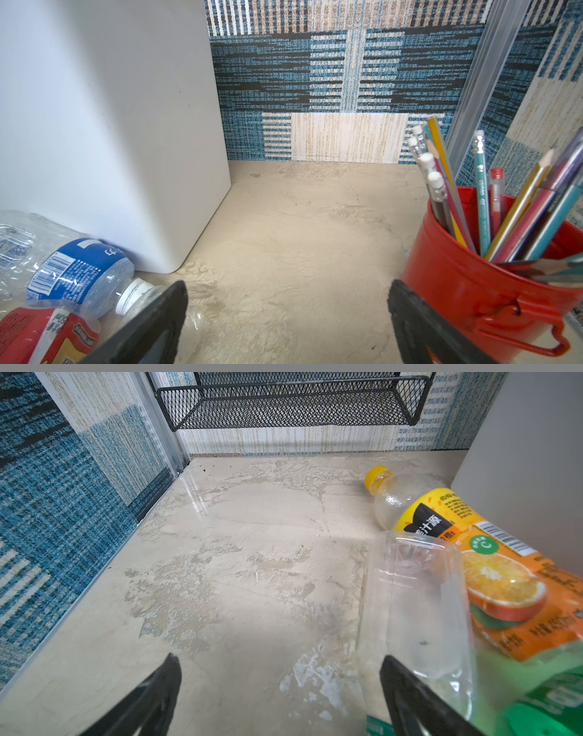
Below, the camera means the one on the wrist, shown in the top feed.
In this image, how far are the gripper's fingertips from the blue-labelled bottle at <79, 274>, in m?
0.21 m
